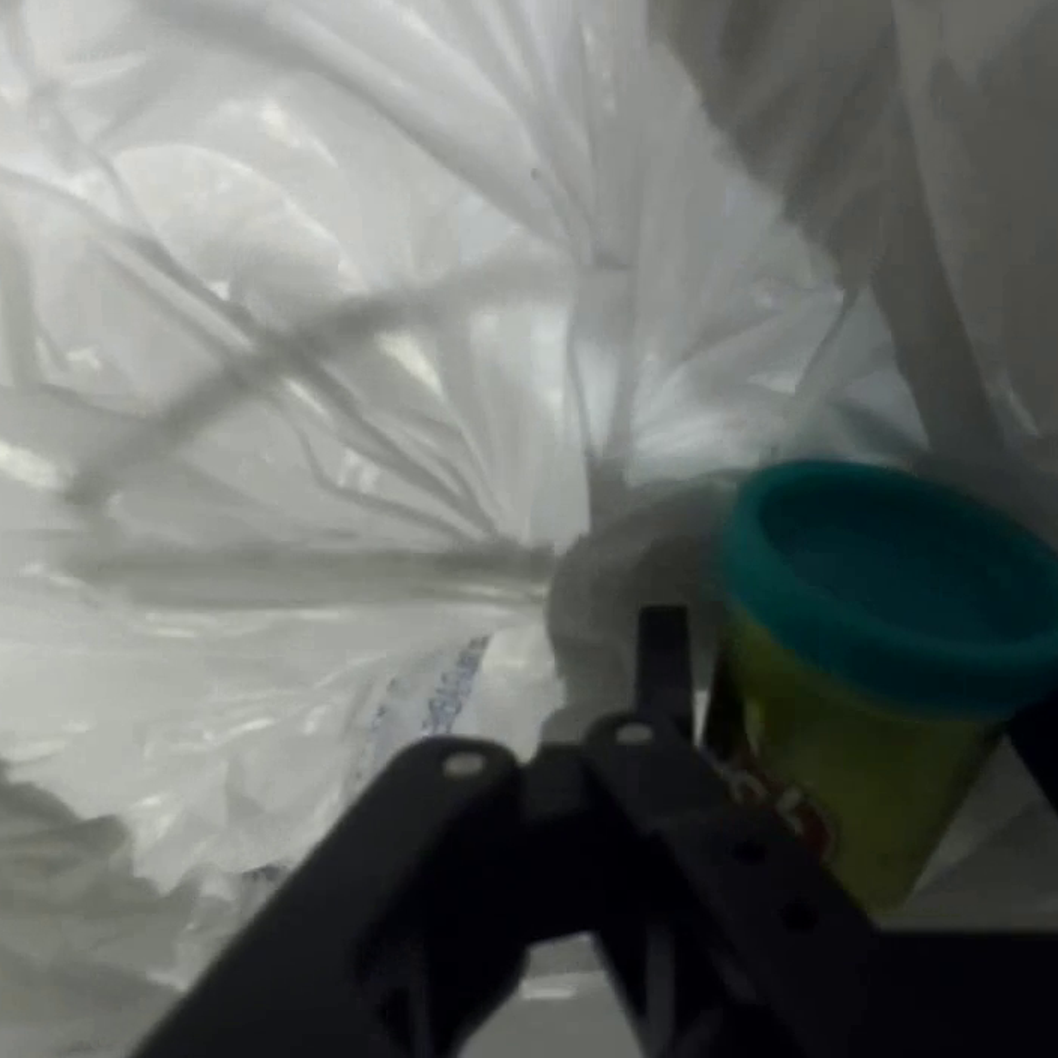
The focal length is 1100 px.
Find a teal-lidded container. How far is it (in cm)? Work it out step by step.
Pixel: (899, 607)
Endpoints: (764, 773), (966, 494)
Size in pixels = √((966 − 764)² + (773 − 494)²) = 344 px
Real size ≈ 5.1 cm
Distance = focal length × real size / size in pixels = 1100 × 5.1 / 344 = 16.3 cm
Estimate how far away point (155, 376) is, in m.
0.157
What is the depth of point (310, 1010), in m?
0.084
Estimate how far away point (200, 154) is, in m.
0.146
